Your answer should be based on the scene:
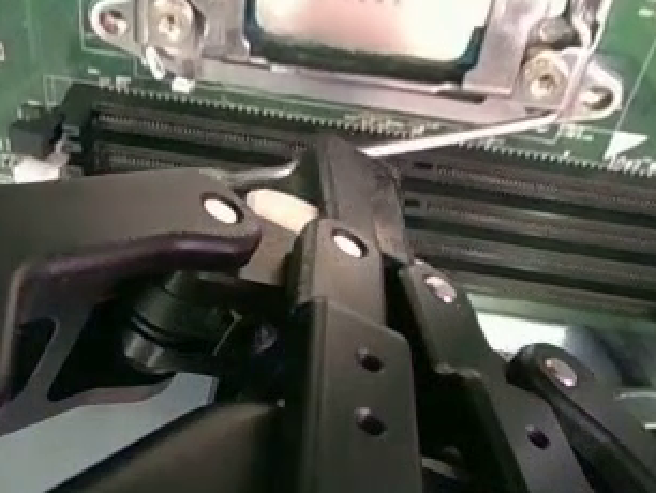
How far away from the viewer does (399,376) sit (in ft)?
0.306

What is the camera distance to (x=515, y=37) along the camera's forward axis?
15.3cm

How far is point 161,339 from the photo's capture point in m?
0.107

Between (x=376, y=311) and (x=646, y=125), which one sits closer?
(x=376, y=311)

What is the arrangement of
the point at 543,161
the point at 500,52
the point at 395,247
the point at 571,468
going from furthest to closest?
the point at 543,161
the point at 500,52
the point at 395,247
the point at 571,468

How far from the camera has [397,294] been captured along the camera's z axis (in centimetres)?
12.4

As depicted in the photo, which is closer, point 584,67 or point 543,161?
point 584,67

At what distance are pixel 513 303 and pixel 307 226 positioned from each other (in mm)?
98

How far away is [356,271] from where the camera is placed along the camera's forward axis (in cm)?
11.6

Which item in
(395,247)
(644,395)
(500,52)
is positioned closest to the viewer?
(395,247)

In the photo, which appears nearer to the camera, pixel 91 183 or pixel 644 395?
pixel 91 183

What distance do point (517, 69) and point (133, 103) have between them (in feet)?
0.251

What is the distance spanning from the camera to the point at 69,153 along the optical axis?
0.562ft

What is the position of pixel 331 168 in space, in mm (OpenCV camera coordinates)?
(0, -13, 144)

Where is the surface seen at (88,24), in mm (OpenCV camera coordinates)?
(-47, -44, 165)

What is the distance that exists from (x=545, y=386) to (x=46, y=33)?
11.8 centimetres

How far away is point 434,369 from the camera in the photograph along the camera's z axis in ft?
0.349

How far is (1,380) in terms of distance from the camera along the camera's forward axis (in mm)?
70

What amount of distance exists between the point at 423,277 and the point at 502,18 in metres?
0.053

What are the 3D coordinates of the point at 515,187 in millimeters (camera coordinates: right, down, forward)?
(40, -13, 182)

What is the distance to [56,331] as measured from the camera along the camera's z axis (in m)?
0.093

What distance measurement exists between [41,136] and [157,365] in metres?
0.074

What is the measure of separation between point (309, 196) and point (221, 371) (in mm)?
39
